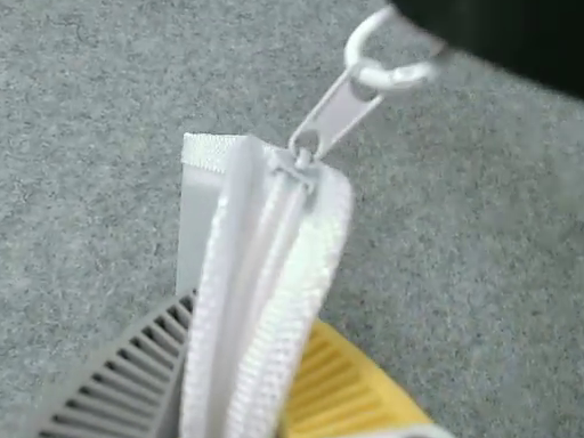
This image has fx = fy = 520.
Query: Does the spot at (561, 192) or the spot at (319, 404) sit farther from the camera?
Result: the spot at (561, 192)
